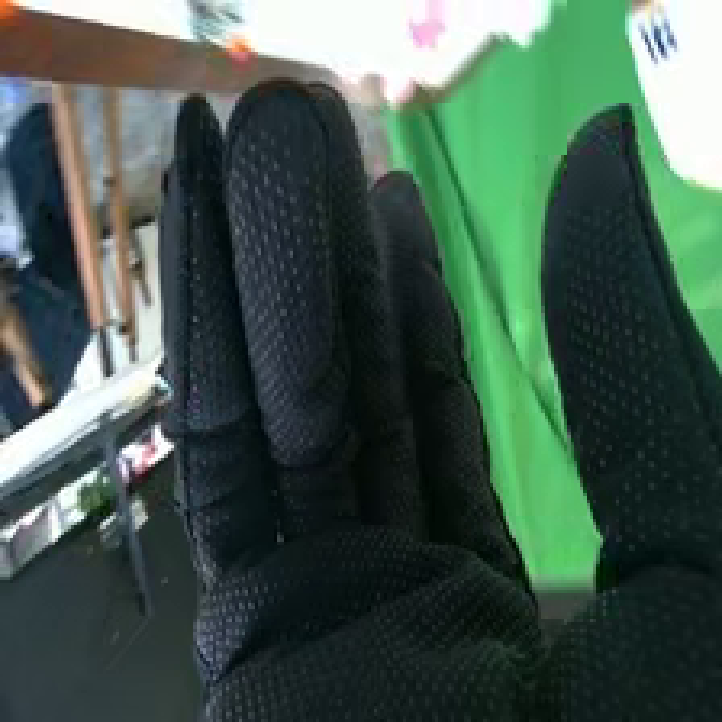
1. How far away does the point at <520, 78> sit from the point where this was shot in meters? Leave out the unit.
1.056
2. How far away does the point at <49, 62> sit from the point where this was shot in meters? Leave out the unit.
0.165
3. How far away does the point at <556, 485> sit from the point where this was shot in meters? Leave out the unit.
1.232
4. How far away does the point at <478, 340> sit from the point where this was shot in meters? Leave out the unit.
1.306
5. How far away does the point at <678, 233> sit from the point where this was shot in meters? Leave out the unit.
0.955
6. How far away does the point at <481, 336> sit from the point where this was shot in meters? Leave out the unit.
1.299
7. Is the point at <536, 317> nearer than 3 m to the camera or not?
yes
